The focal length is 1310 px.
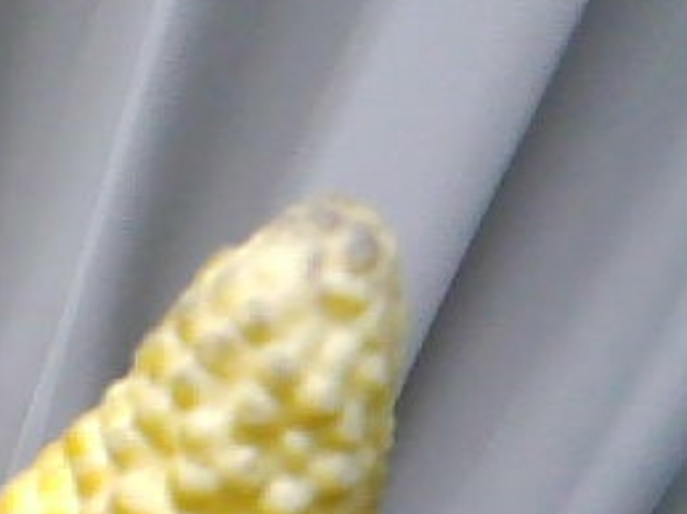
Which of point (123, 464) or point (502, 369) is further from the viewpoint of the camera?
point (502, 369)

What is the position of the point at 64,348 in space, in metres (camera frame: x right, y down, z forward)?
(-0.143, 0.047, 0.671)

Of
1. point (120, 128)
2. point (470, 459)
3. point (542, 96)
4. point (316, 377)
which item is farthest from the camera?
point (470, 459)

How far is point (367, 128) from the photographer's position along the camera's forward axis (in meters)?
0.59

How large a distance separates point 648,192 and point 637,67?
55mm

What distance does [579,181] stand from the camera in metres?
0.60

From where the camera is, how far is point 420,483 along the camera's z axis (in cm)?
67.8

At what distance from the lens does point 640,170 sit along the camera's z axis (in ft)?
1.92

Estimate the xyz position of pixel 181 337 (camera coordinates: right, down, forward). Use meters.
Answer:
(-0.013, 0.006, 0.103)

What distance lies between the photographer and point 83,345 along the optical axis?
2.206ft

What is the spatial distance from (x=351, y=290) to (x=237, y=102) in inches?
20.78

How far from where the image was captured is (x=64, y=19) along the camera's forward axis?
65.2 cm

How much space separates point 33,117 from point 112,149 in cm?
8.3

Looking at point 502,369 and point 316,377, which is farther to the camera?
point 502,369

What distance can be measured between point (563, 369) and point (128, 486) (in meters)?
0.55

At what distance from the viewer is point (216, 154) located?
0.64 m

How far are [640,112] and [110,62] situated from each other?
25.4cm

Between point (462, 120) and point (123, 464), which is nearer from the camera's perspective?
point (123, 464)

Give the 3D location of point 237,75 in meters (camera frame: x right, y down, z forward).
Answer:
(-0.049, -0.085, 0.613)

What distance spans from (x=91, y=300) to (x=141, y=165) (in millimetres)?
83

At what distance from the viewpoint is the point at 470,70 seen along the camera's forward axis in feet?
1.83

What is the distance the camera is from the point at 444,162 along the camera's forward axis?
1.885 ft

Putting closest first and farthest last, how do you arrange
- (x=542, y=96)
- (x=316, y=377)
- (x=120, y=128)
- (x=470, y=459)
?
(x=316, y=377) → (x=542, y=96) → (x=120, y=128) → (x=470, y=459)
